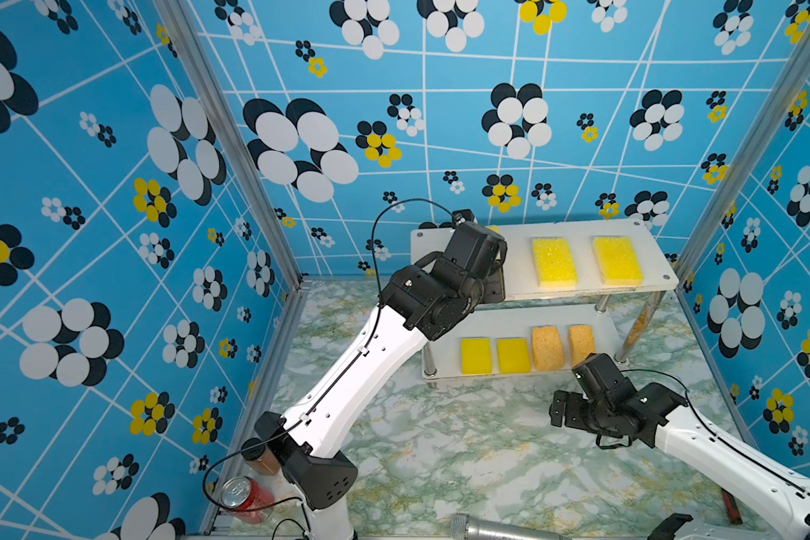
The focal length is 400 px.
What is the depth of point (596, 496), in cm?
83.2
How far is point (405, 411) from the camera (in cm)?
95.7
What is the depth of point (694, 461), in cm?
51.8
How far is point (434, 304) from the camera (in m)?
0.455
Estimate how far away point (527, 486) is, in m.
0.847
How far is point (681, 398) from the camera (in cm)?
56.4
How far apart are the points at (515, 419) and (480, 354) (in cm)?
17.4
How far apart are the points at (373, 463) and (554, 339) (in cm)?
50.6
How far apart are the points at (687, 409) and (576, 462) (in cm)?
38.8
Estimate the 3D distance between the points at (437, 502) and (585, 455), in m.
0.340
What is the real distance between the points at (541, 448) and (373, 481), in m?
0.375
